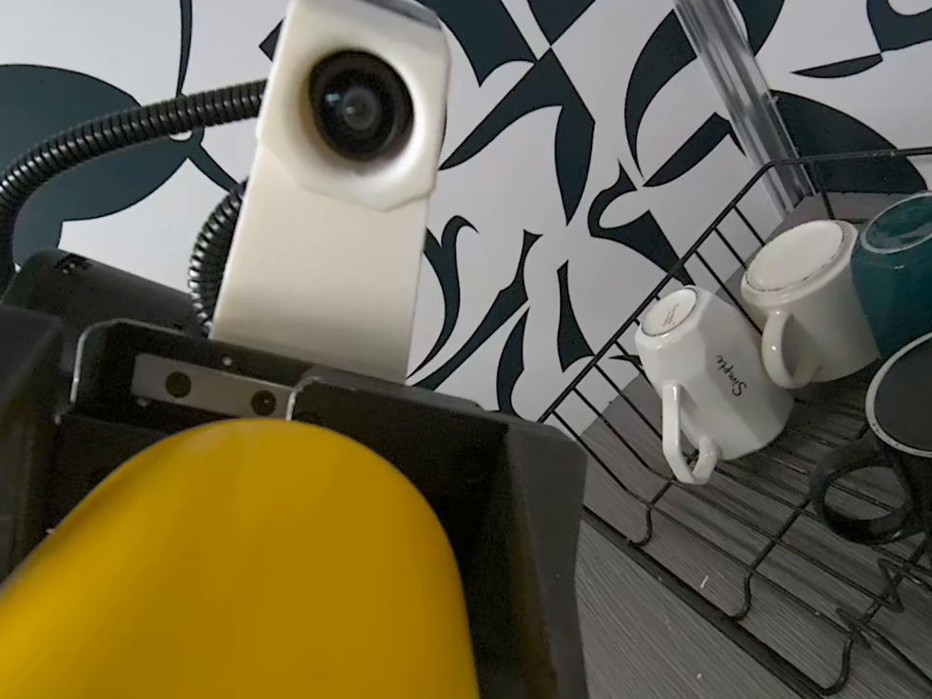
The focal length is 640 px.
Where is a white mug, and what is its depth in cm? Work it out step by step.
Location: (697, 340)
Edge pixels: (658, 301), (743, 454)
Size in the image = √((743 - 658)² + (454 - 301)²) = 175 px
Actual size ≈ 12.2 cm
Depth = focal length × actual size / size in the image = 640 × 12.2 / 175 = 44.6 cm
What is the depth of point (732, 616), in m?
0.43
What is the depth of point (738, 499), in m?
0.49
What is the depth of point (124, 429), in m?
0.15
